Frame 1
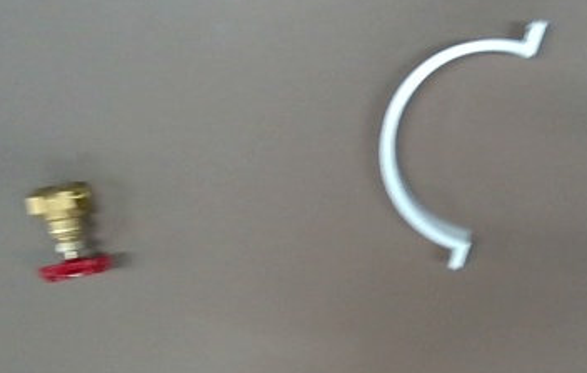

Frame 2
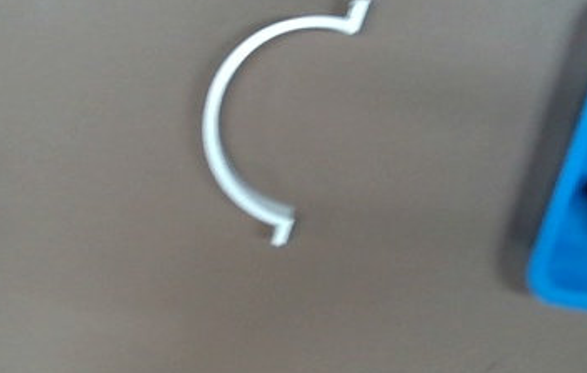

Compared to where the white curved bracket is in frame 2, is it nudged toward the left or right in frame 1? right
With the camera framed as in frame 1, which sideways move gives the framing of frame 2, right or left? right
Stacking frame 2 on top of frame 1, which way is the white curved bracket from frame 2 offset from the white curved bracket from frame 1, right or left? left
